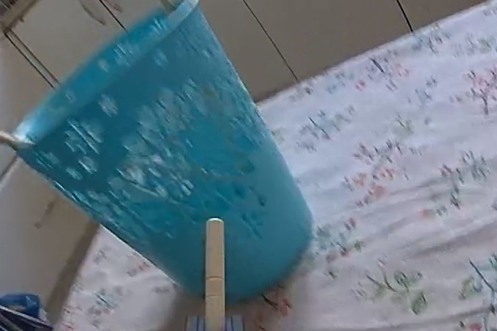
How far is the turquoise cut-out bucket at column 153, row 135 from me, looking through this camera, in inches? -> ~8.0 in
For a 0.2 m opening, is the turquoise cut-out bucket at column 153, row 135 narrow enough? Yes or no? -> yes
